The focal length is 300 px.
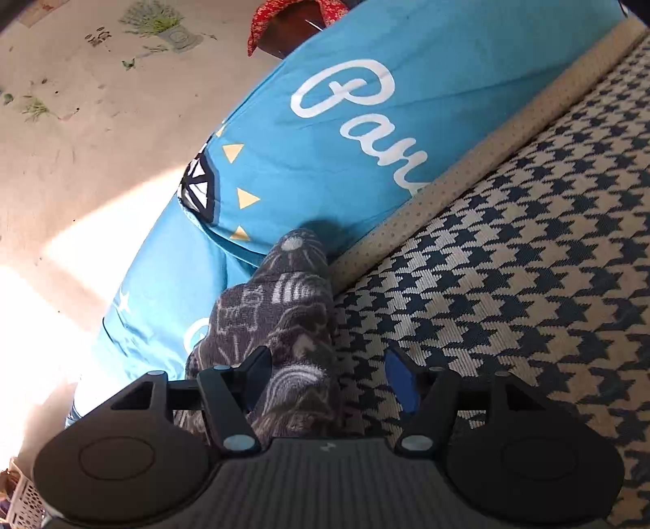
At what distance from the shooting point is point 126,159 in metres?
0.80

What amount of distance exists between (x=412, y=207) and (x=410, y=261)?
50mm

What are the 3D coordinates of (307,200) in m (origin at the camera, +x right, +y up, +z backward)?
(-0.017, 0.071, -0.258)

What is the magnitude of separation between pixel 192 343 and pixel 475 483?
1.186 feet

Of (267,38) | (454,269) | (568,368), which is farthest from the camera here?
(267,38)

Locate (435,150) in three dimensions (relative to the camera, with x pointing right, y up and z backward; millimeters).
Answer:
(91, 111, -227)

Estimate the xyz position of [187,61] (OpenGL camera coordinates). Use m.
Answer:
(-0.589, 0.933, -0.924)

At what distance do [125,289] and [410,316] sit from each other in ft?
1.17

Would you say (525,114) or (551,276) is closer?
(551,276)

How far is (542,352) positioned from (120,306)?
1.498 feet

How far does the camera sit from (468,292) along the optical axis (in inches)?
6.48

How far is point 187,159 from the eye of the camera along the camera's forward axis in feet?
3.07

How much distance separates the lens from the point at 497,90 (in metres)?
0.19

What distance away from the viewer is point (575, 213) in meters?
0.13

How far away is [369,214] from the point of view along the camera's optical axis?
0.26m

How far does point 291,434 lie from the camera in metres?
0.14

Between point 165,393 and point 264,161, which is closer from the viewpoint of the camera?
point 165,393

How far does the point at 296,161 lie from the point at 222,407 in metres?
0.22

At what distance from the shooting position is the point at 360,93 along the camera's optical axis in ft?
0.70

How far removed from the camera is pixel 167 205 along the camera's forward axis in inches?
11.55

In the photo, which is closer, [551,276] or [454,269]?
[551,276]

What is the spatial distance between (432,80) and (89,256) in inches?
38.16

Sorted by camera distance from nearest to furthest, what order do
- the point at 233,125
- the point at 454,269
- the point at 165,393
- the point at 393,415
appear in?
the point at 165,393
the point at 393,415
the point at 454,269
the point at 233,125
